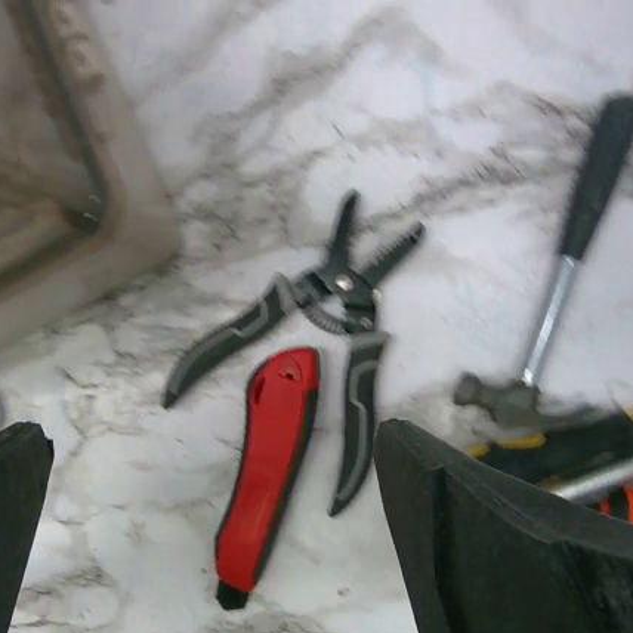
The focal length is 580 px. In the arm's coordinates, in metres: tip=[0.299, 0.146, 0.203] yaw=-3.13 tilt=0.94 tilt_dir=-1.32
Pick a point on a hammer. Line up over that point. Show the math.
Hammer: at (512, 403)
Where the gripper would land: (327, 400)
Gap right in the picture: about 0.094 m
Gap up in the picture: about 0.000 m
Picture right, in the arm's axes = (cos(yaw), sin(yaw)) = (cos(-3.13), sin(-3.13)) = (-1.000, -0.012)
Picture up, in the arm's axes = (-sin(yaw), cos(yaw)) = (0.012, -1.000)
Move = gap right * picture right + gap up * picture up = 0.094 * (-1.000, -0.012) + 0.000 * (0.012, -1.000) = (-0.094, -0.001) m
Goal = tip + move = (0.299, 0.146) + (-0.094, -0.001) = (0.205, 0.145) m
Distance to move = sqrt((-0.094)^2 + (-0.001)^2) = 0.094 m
Lined up before the move (within 0.02 m)? 0.094 >= 0.02, so no
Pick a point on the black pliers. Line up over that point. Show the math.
Black pliers: at (334, 280)
Where the gripper would land: (327, 400)
Gap right in the picture: about 0.007 m
Gap up in the picture: about 0.066 m
Picture right, in the arm's axes = (cos(yaw), sin(yaw)) = (cos(-3.13), sin(-3.13)) = (-1.000, -0.012)
Picture up, in the arm's axes = (-sin(yaw), cos(yaw)) = (0.012, -1.000)
Move = gap right * picture right + gap up * picture up = 0.007 * (-1.000, -0.012) + 0.066 * (0.012, -1.000) = (-0.006, -0.066) m
Goal = tip + move = (0.299, 0.146) + (-0.006, -0.066) = (0.293, 0.080) m
Distance to move = sqrt((-0.006)^2 + (-0.066)^2) = 0.066 m
Lined up before the move (within 0.02 m)? 0.066 >= 0.02, so no
